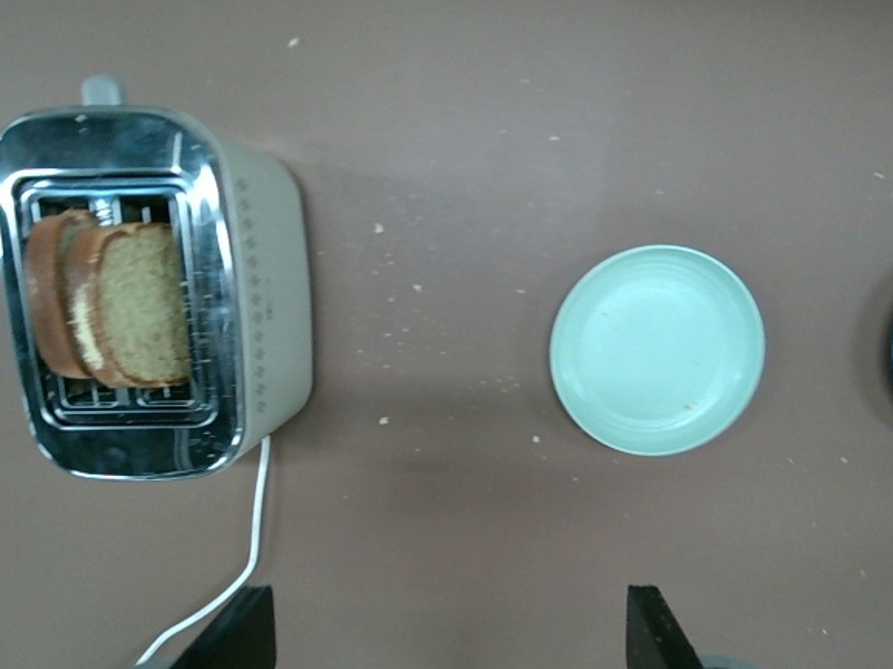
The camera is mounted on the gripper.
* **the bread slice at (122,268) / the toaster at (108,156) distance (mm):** 73
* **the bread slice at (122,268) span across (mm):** 73
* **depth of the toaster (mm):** 373
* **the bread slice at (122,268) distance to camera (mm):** 364
